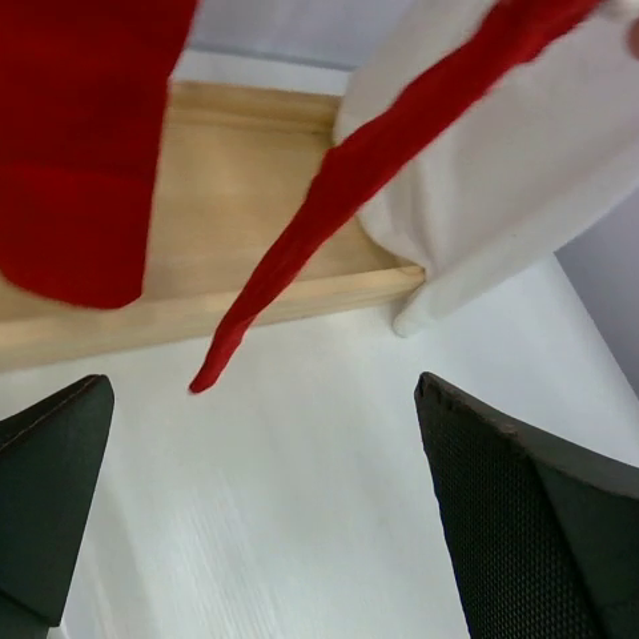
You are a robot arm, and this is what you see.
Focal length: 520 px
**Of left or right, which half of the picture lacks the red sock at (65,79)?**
Right

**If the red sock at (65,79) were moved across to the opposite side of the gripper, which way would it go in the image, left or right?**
Right

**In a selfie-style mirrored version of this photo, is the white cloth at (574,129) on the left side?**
Yes

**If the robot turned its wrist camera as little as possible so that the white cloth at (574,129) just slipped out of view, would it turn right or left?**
Left

